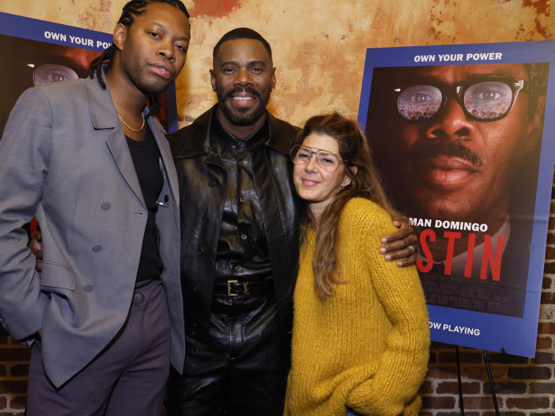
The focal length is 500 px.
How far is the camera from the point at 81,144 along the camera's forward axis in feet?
5.06

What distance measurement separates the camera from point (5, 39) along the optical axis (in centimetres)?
205

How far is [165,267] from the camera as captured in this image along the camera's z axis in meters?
1.82

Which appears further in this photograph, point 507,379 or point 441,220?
point 507,379

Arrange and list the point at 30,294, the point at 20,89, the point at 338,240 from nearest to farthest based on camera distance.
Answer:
the point at 30,294, the point at 338,240, the point at 20,89

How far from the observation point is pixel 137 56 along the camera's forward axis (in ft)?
5.55

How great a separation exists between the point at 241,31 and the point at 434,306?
1.52 metres

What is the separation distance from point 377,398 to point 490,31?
2.41m

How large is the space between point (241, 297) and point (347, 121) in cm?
81

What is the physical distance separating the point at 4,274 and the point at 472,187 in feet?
6.27

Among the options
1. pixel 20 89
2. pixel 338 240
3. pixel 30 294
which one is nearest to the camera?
pixel 30 294

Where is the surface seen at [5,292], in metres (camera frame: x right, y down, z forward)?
(-0.80, 0.25, 1.44)

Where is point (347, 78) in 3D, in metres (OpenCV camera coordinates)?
(0.43, -0.79, 3.06)

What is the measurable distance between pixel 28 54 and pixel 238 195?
43.4 inches

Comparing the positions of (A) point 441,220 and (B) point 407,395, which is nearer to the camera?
(B) point 407,395

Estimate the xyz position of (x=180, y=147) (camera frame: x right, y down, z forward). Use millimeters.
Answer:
(-413, -261, 2116)

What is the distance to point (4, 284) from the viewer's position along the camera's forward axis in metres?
1.43

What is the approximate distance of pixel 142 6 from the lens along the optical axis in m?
1.75

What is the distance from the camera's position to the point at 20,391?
9.26 feet

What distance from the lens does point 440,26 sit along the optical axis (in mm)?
3050

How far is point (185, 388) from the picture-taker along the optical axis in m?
1.99

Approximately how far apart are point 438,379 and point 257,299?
1.75m

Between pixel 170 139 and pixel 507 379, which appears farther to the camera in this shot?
pixel 507 379
